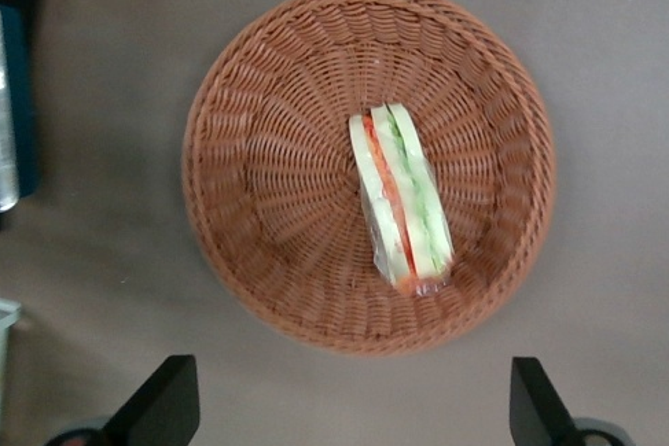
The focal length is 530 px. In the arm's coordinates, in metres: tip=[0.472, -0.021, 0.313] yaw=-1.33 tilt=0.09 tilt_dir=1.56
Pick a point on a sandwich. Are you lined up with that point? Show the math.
Sandwich: at (400, 199)
Where the gripper would land: (404, 226)
Error right in the picture ~ -0.003 m
Error up in the picture ~ 0.016 m
Picture right, in the arm's axes = (cos(yaw), sin(yaw)) = (cos(-1.33), sin(-1.33)) = (0.238, -0.971)
Picture up, in the arm's axes = (-sin(yaw), cos(yaw)) = (0.971, 0.238)
Move = error right * picture right + error up * picture up = -0.003 * (0.238, -0.971) + 0.016 * (0.971, 0.238) = (0.015, 0.007) m
Target = tip + move = (0.472, -0.021) + (0.015, 0.007) = (0.487, -0.014) m
Length of the move = sqrt(0.015**2 + 0.007**2) = 0.017 m
Lined up (within 0.02 m)? 0.017 < 0.02, so yes
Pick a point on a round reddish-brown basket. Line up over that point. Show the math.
Round reddish-brown basket: at (271, 146)
Where the gripper would land: (404, 226)
Error right in the picture ~ -0.120 m
Error up in the picture ~ 0.051 m
Picture right, in the arm's axes = (cos(yaw), sin(yaw)) = (cos(-1.33), sin(-1.33)) = (0.238, -0.971)
Picture up, in the arm's axes = (-sin(yaw), cos(yaw)) = (0.971, 0.238)
Move = error right * picture right + error up * picture up = -0.120 * (0.238, -0.971) + 0.051 * (0.971, 0.238) = (0.021, 0.129) m
Target = tip + move = (0.472, -0.021) + (0.021, 0.129) = (0.493, 0.108) m
Length of the move = sqrt(0.021**2 + 0.129**2) = 0.131 m
Lined up to begin with (within 0.02 m)? 0.131 >= 0.02, so no
